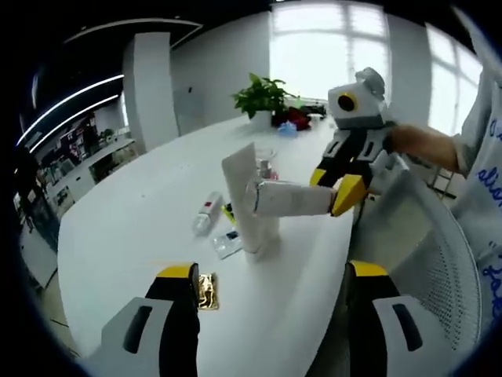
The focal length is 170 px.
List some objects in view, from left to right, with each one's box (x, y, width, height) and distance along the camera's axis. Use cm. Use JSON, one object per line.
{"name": "gold foil packet", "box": [198, 273, 21, 37], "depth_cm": 22.4}
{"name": "white tube", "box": [222, 144, 44, 110], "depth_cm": 17.3}
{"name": "green potted plant", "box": [232, 73, 57, 55], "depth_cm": 84.6}
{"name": "white tube", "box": [246, 180, 89, 37], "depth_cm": 12.3}
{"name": "blue plastic bag", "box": [278, 121, 20, 16], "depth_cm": 83.5}

